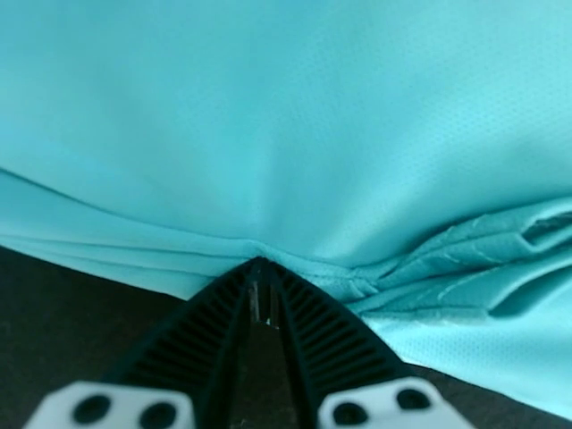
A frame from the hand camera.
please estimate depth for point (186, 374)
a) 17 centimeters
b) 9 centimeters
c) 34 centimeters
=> b) 9 centimeters
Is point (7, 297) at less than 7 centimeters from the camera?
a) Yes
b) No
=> b) No
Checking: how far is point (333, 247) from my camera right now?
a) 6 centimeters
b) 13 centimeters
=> b) 13 centimeters
